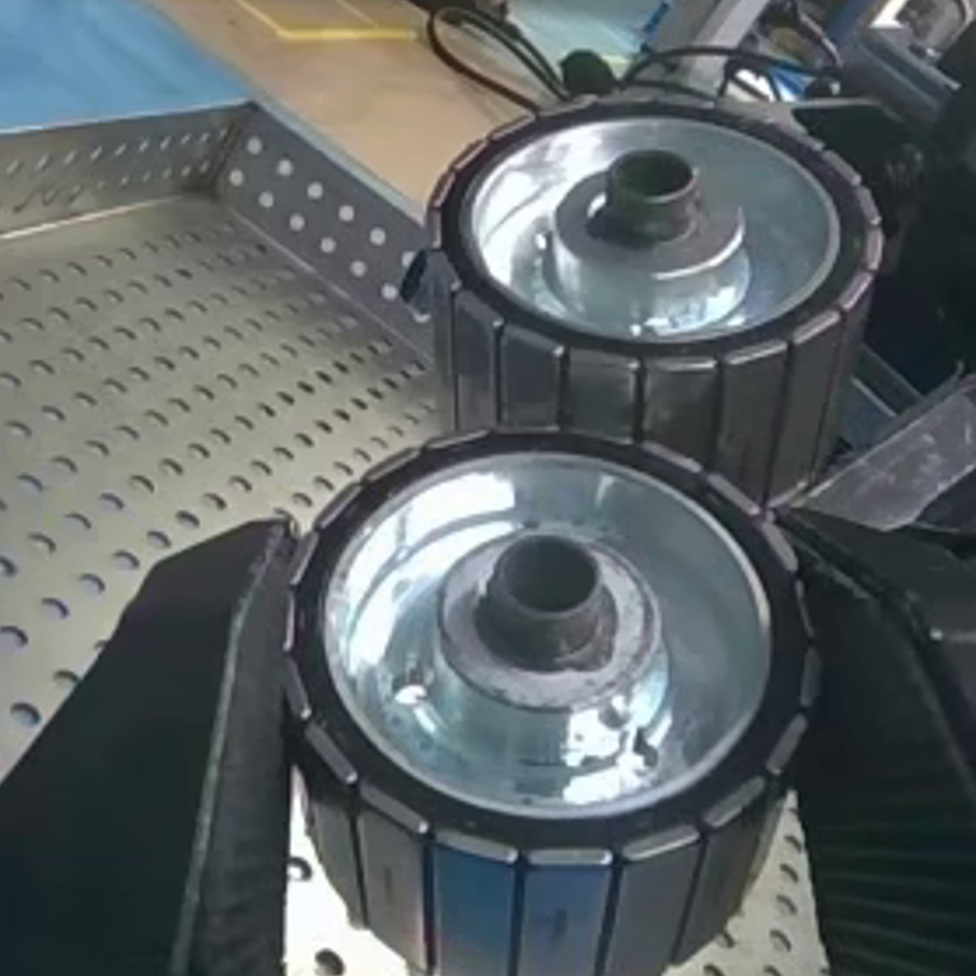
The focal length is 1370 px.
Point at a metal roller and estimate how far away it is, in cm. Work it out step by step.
Position in the image: (543, 683)
Edges: (293, 697), (799, 735)
Size in pixels = √((799 - 293)² + (735 - 697)²) = 507 px
Real size ≈ 3.4 cm
Distance from the camera = focal length · real size / size in pixels = 1370 · 3.4 / 507 = 9.2 cm
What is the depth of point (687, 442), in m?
0.106
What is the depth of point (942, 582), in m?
0.092
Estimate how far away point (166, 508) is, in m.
0.330
